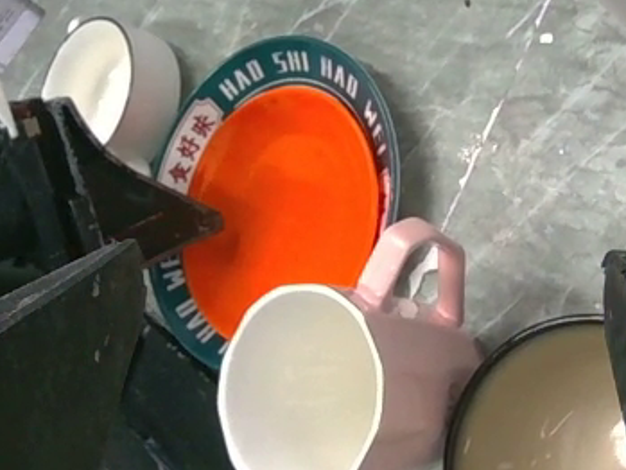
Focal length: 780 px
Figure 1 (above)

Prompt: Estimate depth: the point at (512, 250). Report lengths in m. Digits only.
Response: 0.377

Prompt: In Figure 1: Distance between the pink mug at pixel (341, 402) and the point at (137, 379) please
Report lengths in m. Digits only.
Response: 0.242

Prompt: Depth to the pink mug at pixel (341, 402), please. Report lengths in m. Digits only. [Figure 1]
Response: 0.339

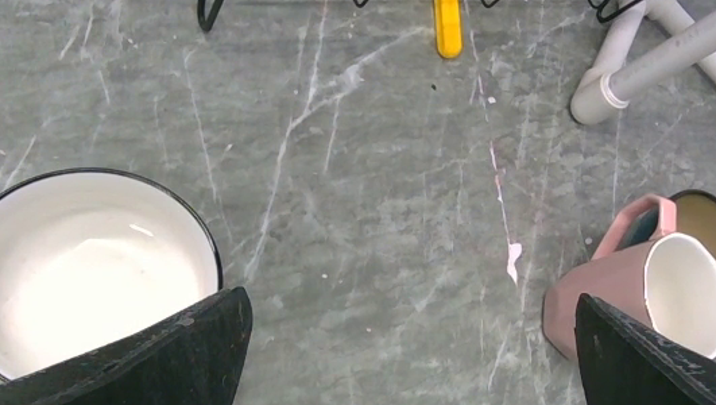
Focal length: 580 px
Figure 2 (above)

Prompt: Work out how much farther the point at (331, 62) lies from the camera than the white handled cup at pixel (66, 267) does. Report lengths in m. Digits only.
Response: 0.112

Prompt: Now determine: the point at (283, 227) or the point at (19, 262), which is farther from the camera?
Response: point at (283, 227)

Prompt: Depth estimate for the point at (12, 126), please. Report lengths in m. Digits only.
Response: 0.334

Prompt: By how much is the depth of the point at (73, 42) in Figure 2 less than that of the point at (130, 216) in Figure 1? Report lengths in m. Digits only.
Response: 0.080

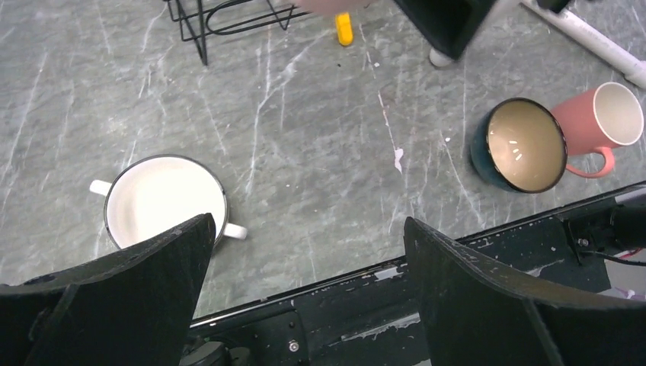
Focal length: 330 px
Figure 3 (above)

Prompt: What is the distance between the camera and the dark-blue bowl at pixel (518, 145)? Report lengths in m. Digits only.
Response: 0.452

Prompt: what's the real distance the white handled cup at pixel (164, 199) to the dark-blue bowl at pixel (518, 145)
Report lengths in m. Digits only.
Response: 0.456

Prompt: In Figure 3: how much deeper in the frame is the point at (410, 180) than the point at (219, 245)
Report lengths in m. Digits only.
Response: 0.071

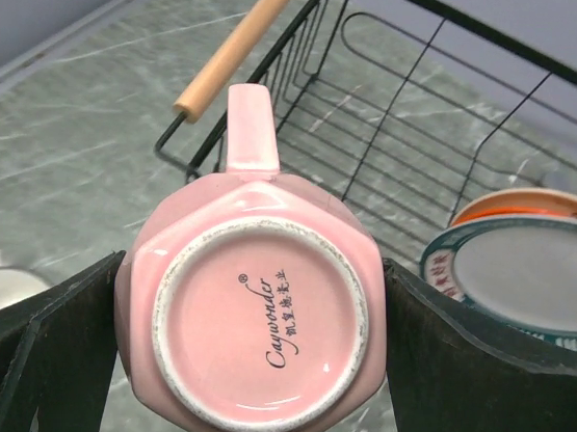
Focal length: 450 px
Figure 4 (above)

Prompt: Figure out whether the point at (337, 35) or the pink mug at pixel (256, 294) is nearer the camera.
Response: pink mug at pixel (256, 294)

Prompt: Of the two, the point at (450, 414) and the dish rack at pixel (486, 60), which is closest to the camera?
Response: point at (450, 414)

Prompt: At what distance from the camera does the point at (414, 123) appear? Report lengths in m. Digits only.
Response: 0.573

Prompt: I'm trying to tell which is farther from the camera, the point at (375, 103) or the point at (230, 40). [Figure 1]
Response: point at (230, 40)

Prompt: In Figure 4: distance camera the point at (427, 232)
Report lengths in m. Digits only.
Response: 0.511

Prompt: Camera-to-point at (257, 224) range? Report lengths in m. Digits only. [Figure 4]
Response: 0.101

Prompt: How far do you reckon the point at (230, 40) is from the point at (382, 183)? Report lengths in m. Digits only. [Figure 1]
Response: 0.188

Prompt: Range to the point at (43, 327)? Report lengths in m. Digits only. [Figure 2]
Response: 0.301

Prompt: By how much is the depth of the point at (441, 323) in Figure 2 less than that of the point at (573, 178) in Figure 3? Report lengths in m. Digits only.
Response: 0.111

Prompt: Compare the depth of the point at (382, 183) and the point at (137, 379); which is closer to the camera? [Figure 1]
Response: point at (382, 183)

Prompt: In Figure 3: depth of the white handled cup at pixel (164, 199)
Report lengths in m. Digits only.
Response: 0.343

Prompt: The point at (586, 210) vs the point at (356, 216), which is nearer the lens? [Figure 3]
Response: point at (356, 216)

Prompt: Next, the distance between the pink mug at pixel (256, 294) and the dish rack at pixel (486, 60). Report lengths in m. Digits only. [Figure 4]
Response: 0.596

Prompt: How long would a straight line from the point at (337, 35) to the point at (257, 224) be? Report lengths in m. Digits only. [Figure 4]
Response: 0.569

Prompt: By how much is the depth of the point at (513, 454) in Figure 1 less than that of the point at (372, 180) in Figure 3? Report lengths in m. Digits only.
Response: 0.104

